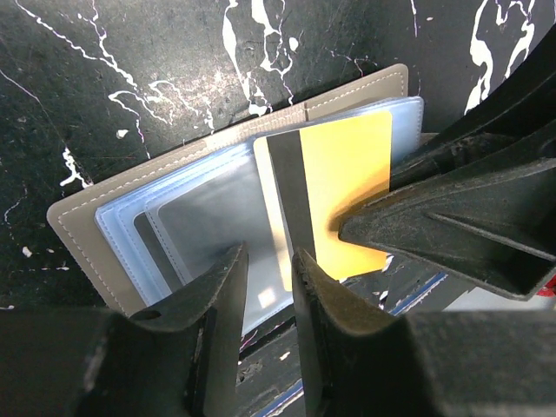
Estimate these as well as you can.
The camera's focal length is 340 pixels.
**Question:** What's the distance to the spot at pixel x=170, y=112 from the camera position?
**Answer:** 117 millimetres

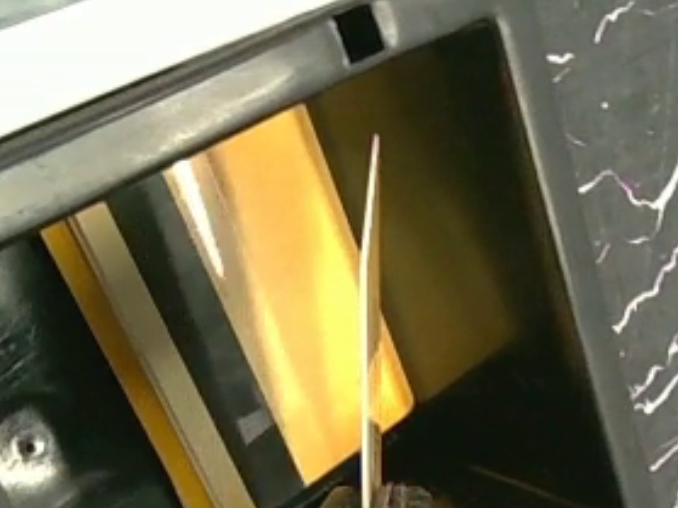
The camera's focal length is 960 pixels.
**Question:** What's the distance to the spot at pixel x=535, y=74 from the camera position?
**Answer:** 159 millimetres

